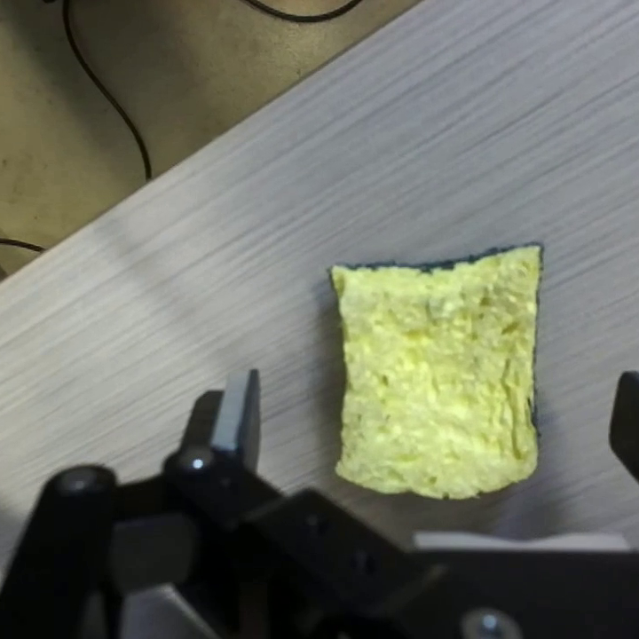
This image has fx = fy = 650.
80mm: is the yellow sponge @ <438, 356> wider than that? no
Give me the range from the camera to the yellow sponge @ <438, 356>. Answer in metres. About 0.162m from the camera.
